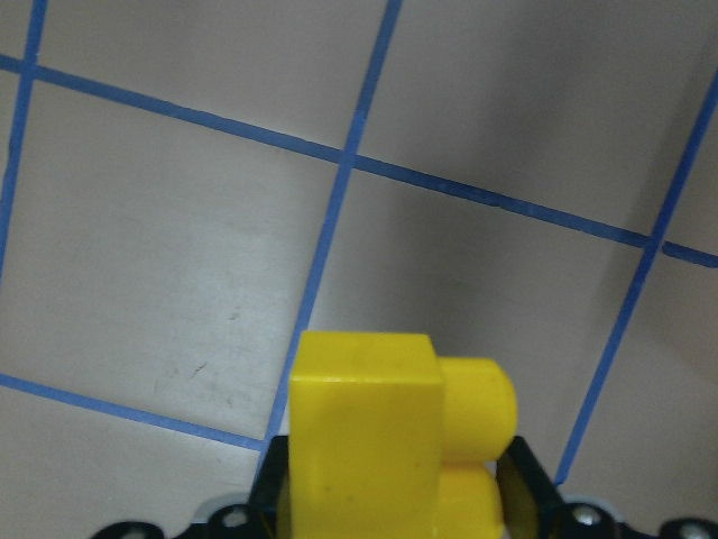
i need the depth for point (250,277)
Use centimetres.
40.3

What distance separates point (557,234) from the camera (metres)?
0.395

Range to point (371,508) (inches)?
5.0

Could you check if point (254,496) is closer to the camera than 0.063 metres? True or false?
False

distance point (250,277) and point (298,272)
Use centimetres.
3.8

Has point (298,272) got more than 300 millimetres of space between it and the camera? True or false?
True

